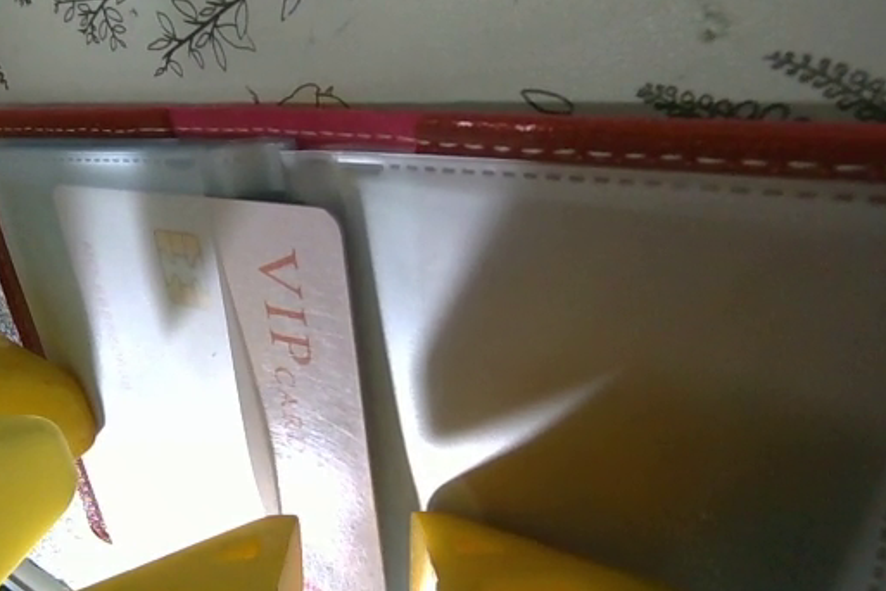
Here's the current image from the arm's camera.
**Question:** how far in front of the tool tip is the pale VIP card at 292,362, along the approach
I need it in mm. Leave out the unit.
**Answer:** 10

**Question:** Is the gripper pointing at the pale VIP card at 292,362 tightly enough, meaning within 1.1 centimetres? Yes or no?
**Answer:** no

